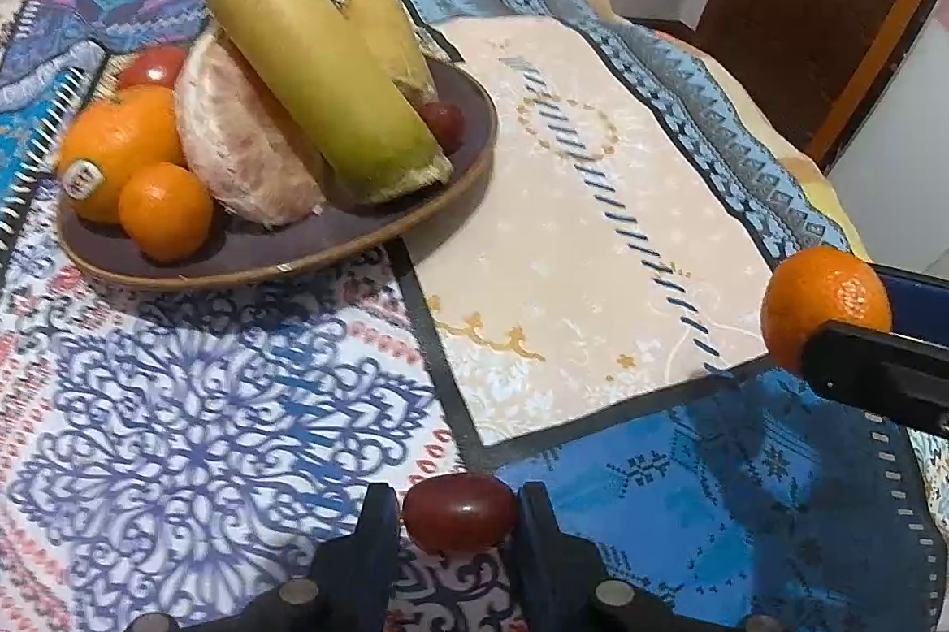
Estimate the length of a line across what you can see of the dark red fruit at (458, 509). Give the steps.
True size ≈ 2.0 cm
Edge pixels: (453, 472), (465, 554)
Apparent size = √((465 − 453)² + (554 − 472)²) = 83 px
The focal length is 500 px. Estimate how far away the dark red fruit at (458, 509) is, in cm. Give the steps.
Distance from the camera = focal length × true size ÷ apparent size = 500 × 2.0 ÷ 83 = 12.0 cm
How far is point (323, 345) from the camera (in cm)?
15.1
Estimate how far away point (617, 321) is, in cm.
17.0
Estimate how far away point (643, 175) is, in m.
0.214
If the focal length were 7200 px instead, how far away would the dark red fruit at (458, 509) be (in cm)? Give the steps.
Distance from the camera = focal length × true size ÷ apparent size = 7200 × 2.0 ÷ 83 = 173.5 cm
